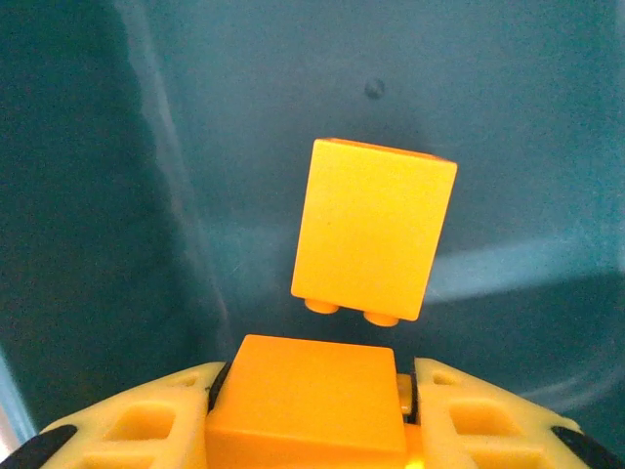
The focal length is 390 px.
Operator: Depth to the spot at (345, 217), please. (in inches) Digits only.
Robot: 3.5
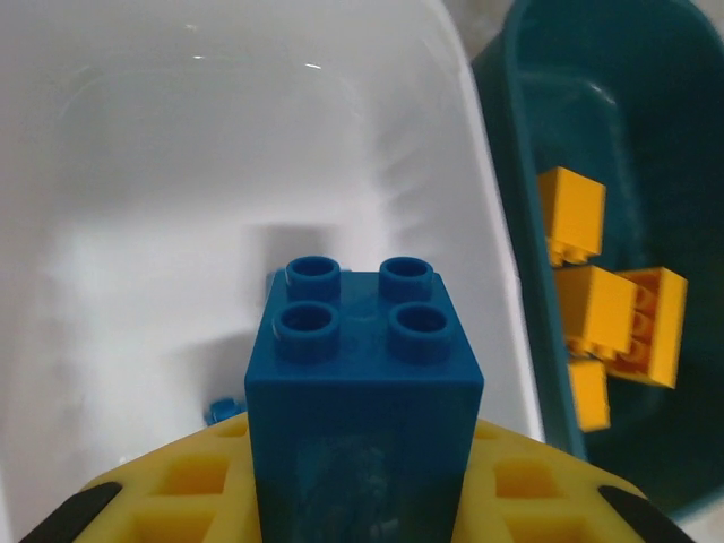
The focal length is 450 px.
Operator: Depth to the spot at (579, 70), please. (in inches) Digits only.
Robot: 10.5
